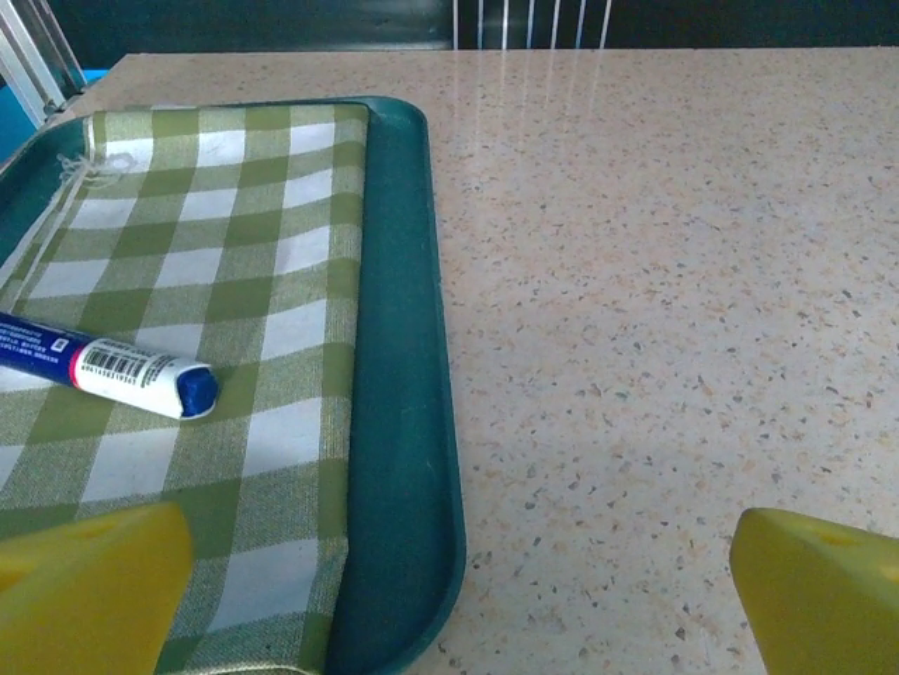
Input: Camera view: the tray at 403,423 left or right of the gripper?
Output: Left.
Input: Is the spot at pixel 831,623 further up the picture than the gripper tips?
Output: No.
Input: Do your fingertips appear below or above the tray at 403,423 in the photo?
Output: Below.
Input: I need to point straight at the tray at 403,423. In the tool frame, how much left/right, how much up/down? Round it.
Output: Left 2 cm, down 4 cm.
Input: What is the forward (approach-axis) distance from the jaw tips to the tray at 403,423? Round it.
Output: 8 cm.
